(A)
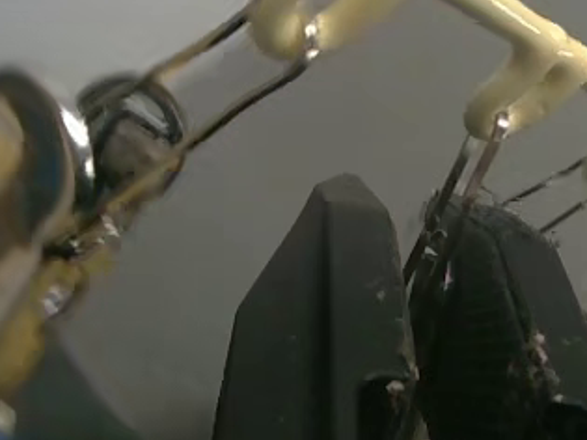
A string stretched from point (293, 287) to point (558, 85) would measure 7.1 centimetres.
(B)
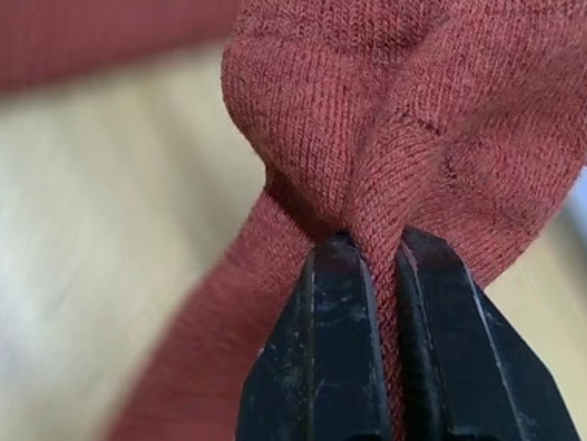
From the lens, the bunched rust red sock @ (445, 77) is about 9.7 centimetres away.
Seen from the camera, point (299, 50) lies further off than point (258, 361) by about 4.3 centimetres.
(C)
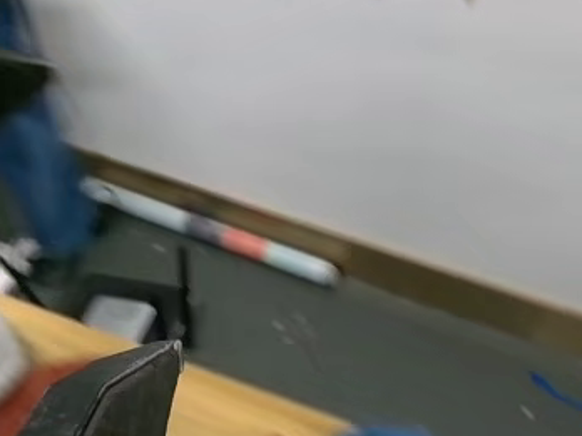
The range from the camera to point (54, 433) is 7.1 centimetres.
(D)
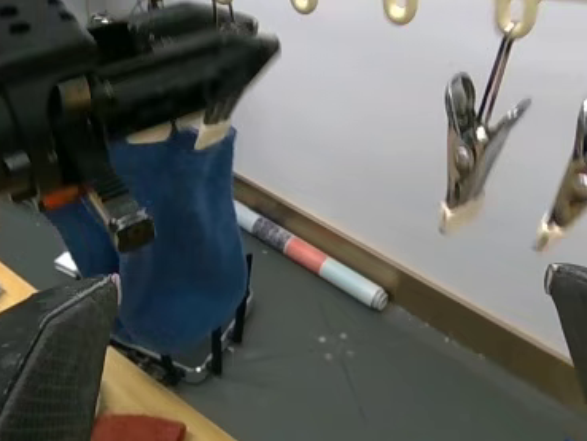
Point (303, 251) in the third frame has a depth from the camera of 136.6 centimetres.
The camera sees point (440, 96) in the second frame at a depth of 9.7 centimetres.
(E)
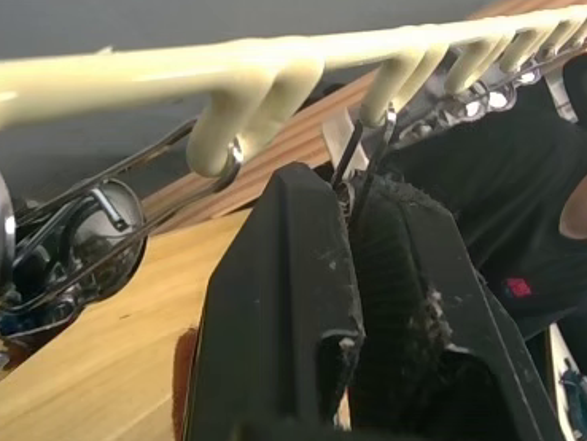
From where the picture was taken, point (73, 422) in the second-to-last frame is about 8.1 centimetres away.
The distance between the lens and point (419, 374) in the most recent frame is 6.6 centimetres.
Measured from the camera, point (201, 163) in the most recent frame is 8.4 centimetres away.
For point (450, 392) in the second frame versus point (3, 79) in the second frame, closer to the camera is point (450, 392) in the second frame.
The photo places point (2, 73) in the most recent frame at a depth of 6.5 centimetres.
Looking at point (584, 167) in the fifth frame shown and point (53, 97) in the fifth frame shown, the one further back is point (584, 167) in the fifth frame shown.
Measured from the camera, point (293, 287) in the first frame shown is 7.5 centimetres away.
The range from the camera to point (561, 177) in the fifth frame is 89.8 centimetres.
